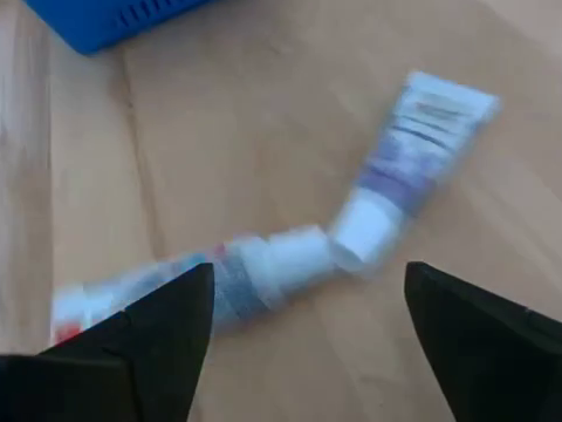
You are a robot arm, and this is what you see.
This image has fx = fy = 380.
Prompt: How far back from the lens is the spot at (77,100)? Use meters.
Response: 0.206

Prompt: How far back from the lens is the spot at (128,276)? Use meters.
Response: 0.129

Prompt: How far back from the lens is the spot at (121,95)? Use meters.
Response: 0.202

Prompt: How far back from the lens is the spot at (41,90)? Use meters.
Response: 0.216

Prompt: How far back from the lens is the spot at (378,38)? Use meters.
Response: 0.196

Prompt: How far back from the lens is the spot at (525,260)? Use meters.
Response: 0.123

